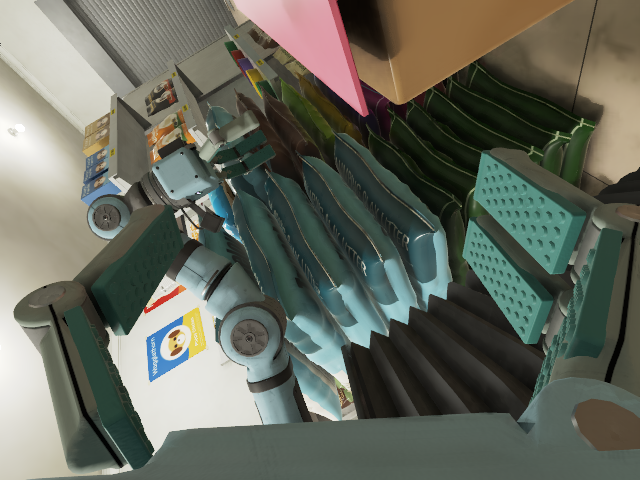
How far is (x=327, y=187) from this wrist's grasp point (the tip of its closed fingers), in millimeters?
758

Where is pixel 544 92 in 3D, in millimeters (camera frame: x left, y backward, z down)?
(-549, -859, -360)

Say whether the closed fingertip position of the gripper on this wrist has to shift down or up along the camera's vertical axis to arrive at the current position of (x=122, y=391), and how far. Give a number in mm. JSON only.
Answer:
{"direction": "down", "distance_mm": 37}

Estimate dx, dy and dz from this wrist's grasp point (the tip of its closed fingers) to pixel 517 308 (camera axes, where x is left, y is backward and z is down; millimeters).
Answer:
(-58, 25, 27)

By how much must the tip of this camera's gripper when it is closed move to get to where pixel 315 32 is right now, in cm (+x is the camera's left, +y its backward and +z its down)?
(0.3, 0.6, -6.6)

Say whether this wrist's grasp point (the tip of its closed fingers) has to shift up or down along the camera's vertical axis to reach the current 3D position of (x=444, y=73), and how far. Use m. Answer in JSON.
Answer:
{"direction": "up", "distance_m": 0.061}

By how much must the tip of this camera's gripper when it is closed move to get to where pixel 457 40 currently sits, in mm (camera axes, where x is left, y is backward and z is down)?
(-51, -5, -70)

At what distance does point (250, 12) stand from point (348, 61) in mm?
148

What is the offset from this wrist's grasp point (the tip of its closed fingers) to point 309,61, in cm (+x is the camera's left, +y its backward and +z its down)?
(0.6, -2.4, -7.1)

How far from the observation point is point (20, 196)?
11.962 ft

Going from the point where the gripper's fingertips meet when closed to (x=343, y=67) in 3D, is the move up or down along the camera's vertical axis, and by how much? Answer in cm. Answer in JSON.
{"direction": "up", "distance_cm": 5.1}

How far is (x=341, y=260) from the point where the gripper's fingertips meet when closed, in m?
0.631

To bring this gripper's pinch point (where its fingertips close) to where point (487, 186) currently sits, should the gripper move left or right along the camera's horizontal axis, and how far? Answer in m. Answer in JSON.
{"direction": "right", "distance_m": 0.055}

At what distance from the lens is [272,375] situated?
46.5cm

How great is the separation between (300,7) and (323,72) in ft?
0.083

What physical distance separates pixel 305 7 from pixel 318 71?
1.25 inches

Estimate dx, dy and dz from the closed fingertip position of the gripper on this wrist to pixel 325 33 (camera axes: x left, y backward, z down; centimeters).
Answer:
(0.0, 1.5, -6.1)

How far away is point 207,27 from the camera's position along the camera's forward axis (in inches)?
215.71

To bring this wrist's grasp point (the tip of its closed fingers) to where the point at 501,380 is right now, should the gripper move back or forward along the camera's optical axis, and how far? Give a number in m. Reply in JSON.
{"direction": "forward", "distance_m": 0.069}

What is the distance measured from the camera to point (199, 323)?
340.1cm
